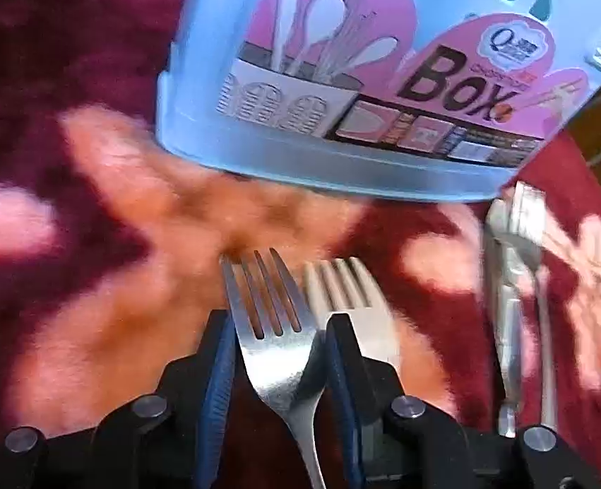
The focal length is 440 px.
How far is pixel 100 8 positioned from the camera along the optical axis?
7.32 inches

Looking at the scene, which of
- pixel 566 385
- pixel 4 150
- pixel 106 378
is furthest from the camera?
pixel 566 385

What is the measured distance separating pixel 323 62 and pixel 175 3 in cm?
14.2

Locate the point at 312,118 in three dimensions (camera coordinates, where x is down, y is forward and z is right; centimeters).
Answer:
(-4.4, 14.7, 0.4)

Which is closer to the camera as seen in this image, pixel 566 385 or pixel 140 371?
pixel 140 371

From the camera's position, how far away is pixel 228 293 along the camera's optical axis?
0.427ft

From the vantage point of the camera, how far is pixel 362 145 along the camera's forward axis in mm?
164

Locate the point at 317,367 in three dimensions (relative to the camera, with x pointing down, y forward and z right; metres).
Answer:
(0.035, 0.122, 0.005)

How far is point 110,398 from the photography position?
0.330 ft

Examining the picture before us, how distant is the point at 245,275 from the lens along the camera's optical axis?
0.138m

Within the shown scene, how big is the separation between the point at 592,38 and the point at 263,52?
5.16 inches

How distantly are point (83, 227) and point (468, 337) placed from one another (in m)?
0.147

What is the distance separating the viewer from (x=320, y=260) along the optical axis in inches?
6.13

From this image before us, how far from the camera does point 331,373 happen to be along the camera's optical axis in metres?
0.102

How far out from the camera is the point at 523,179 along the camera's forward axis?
0.863 feet

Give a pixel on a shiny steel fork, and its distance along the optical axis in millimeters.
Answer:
(276, 331), 126 millimeters

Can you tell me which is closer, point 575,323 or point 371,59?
point 371,59
